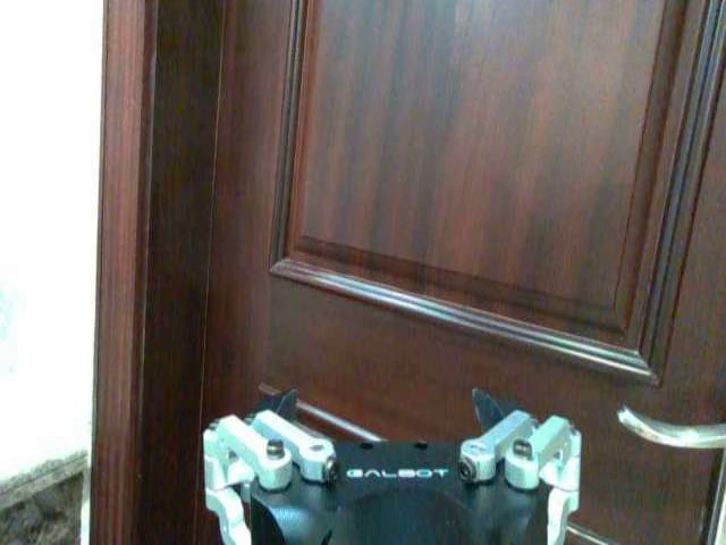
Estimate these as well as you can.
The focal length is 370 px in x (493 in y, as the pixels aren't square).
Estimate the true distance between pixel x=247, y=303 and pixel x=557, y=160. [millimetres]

Around 413 millimetres, point to point.

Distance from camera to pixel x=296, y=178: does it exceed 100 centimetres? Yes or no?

no

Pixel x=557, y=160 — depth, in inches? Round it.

Maybe 14 inches.

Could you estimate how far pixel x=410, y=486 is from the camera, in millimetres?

About 130 millimetres from the camera.

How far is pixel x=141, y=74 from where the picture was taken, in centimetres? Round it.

Estimated at 44 centimetres.

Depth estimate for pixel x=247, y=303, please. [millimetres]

Around 530 millimetres.

